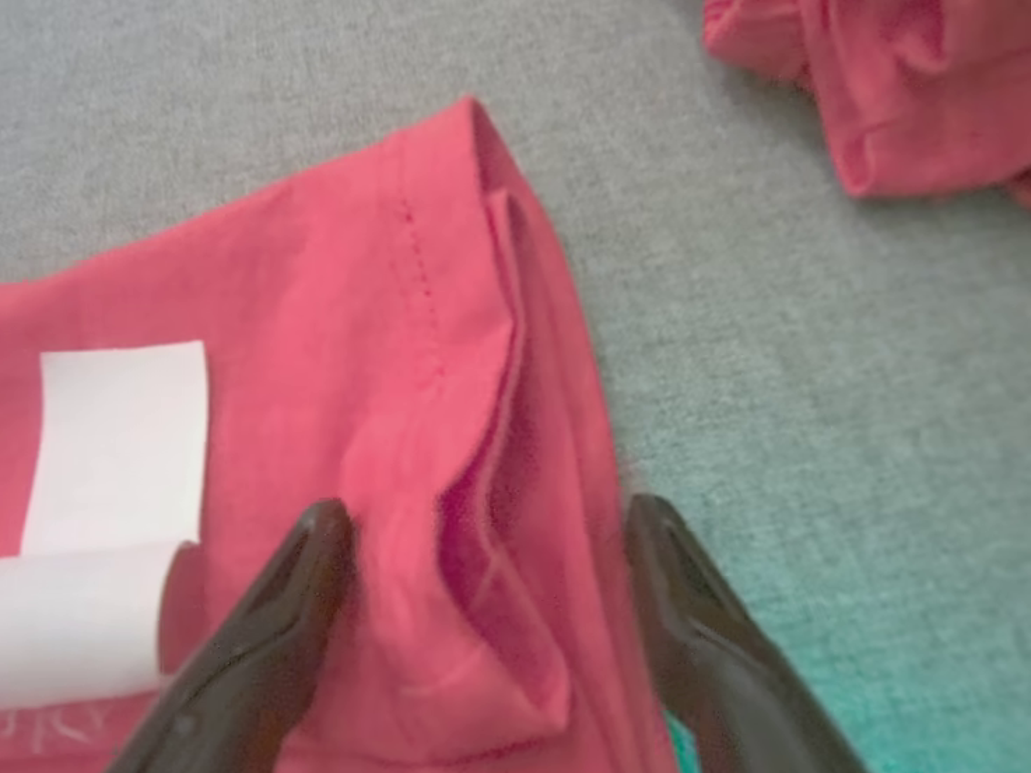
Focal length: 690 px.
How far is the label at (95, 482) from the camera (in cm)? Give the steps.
Actual size ≈ 5.9 cm
Opposite edges: (39, 706), (130, 348)
Apparent size = √((130 - 39)² + (706 - 348)²) = 369 px
Depth = focal length × actual size / apparent size = 690 × 5.9 / 369 = 11.0 cm
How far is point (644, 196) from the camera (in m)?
0.123
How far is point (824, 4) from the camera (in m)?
0.106
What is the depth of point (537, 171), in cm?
12.9
